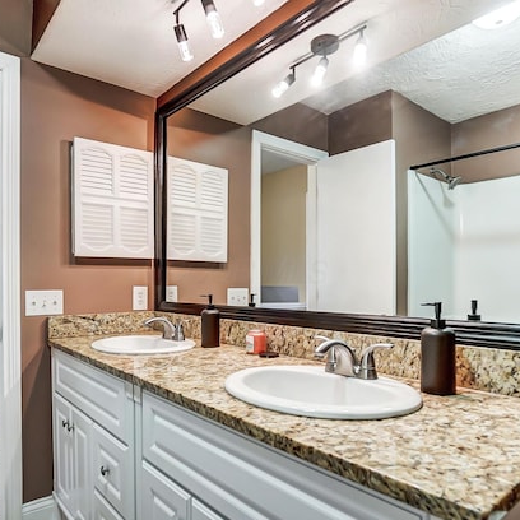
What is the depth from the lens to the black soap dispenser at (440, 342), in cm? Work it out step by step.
Opposite edges: (438, 301), (438, 395)
True size across the view ≈ 22.5 cm
Size in pixels = 395 - 301 = 94 px
Focal length ≈ 400 px
Depth = focal length * true size / size in pixels = 400 * 22.5 / 94 = 95.7 cm
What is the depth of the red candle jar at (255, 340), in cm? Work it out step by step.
Opposite edges: (256, 329), (256, 354)
True size across the view ≈ 9.6 cm
Size in pixels = 354 - 329 = 25 px
Depth = focal length * true size / size in pixels = 400 * 9.6 / 25 = 153.6 cm
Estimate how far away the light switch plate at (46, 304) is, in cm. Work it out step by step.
Opposite edges: (24, 302), (63, 302)
True size across the view ≈ 18.3 cm
Size in pixels = 63 - 24 = 39 px
Depth = focal length * true size / size in pixels = 400 * 18.3 / 39 = 187.7 cm
